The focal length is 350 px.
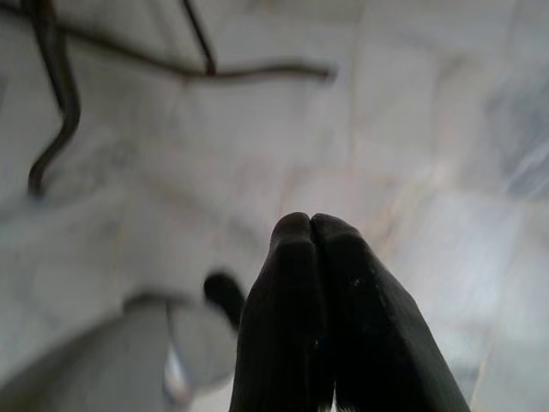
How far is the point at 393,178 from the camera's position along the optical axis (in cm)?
63.3

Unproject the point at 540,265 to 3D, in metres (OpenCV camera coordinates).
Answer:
(0.462, 0.111, 0.598)

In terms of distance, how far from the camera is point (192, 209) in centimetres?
66.6

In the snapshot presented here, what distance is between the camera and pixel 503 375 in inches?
23.20

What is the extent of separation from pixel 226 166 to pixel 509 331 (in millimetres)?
585

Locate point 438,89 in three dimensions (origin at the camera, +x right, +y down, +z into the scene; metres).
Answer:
(0.311, -0.214, 0.655)

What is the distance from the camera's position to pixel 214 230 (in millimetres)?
656

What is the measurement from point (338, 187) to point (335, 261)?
1.914 ft

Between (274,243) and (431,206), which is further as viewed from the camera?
(431,206)

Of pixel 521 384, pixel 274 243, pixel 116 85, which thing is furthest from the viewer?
pixel 116 85

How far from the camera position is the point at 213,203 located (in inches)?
26.10

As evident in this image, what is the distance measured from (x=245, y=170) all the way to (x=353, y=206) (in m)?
0.215

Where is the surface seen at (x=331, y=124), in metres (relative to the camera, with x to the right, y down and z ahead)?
(0.106, -0.148, 0.658)

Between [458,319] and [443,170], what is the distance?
0.266 meters

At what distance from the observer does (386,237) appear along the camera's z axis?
624mm

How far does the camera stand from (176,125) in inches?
27.89

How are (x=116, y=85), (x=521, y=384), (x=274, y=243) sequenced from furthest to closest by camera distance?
(x=116, y=85) → (x=521, y=384) → (x=274, y=243)

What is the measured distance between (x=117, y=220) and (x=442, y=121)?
0.653 metres

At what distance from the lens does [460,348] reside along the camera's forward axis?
599 millimetres

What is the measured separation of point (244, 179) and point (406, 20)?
475 mm

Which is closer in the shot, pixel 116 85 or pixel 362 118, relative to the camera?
pixel 362 118

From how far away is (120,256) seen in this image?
0.673 meters

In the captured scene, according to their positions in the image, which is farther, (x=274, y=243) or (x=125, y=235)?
(x=125, y=235)
